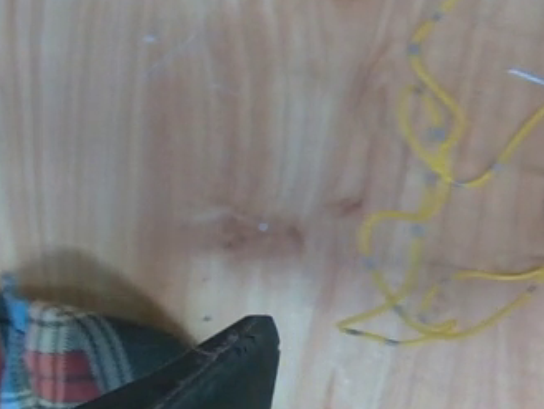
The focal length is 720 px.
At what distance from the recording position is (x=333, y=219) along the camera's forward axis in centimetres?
21.2

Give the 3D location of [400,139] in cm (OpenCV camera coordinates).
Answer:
(3.6, -1.8, 19.8)

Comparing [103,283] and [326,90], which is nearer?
[326,90]

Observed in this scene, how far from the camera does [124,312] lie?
0.240 metres

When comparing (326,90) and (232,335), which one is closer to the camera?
(232,335)

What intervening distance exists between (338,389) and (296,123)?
9.0cm

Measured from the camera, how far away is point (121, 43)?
0.679ft

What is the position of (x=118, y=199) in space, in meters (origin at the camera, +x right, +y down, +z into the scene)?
(-0.043, -0.001, 0.225)

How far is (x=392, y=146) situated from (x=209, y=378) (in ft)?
0.348

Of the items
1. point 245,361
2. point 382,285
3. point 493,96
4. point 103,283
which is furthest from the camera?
point 103,283

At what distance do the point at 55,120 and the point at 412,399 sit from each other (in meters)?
0.136

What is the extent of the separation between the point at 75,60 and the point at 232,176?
0.051 meters

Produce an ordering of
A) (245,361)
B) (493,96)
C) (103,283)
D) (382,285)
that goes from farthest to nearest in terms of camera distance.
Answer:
(103,283)
(382,285)
(493,96)
(245,361)

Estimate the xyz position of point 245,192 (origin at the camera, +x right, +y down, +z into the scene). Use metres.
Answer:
(-0.007, -0.003, 0.215)

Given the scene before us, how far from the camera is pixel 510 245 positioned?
7.94 inches

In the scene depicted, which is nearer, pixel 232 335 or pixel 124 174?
pixel 232 335

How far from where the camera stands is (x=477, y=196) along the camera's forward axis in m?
0.198

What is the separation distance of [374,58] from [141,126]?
6.9 cm

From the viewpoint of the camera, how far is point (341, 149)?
0.203 meters

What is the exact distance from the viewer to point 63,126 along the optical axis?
0.220 m

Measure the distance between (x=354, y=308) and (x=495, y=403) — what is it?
0.057 metres

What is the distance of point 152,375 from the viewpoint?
11.6 centimetres

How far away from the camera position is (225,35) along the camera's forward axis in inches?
7.84
